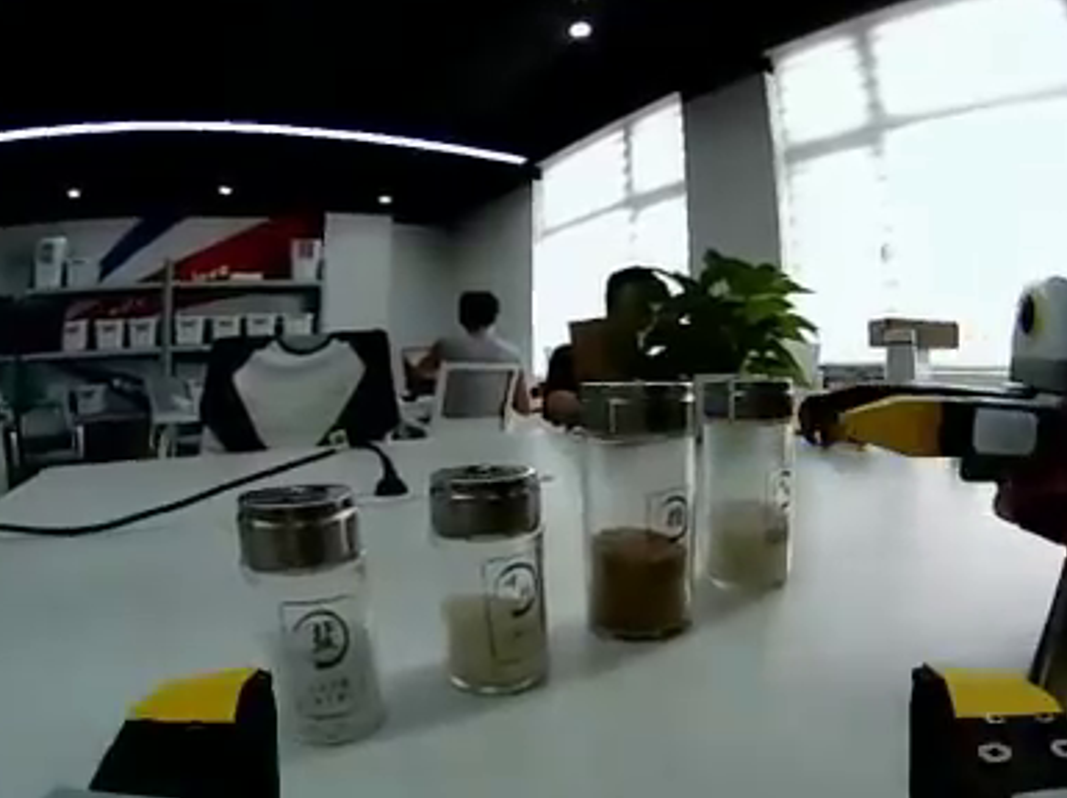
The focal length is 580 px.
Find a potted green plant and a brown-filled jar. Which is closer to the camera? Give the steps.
Potted green plant: pixel (730, 320), depth ≈ 97.9 cm
Brown-filled jar: pixel (638, 422), depth ≈ 25.7 cm
Comparison: 25.7 < 97.9
Closer to the camera: brown-filled jar
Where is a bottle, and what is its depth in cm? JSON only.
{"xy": [297, 533], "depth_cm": 16.5}
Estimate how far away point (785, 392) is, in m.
0.321
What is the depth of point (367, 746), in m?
0.169
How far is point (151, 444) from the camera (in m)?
3.576
